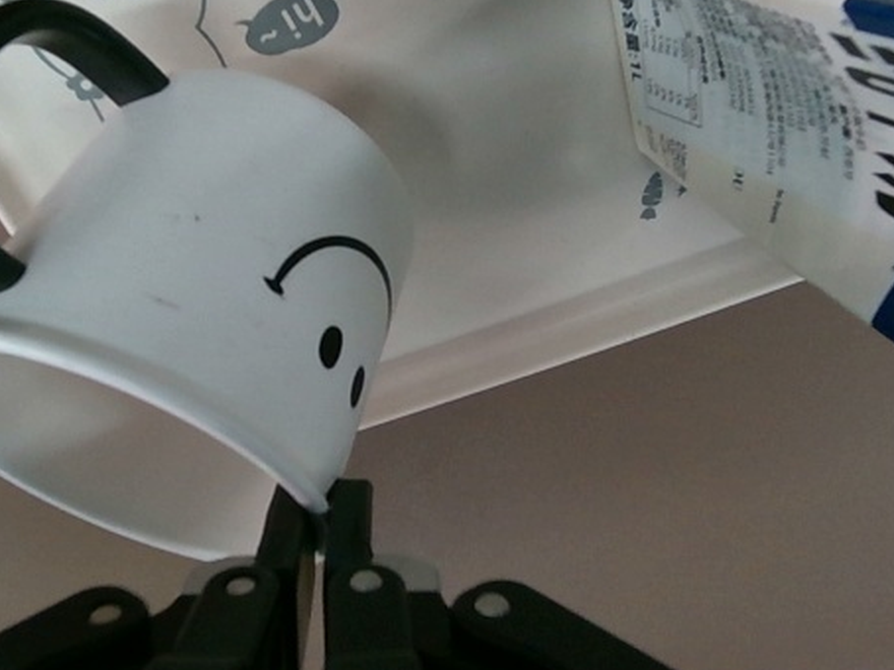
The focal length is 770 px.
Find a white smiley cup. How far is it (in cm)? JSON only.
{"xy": [158, 355], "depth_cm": 12.4}
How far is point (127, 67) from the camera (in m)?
0.158
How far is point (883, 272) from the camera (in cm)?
14.7
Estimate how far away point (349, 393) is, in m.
0.154
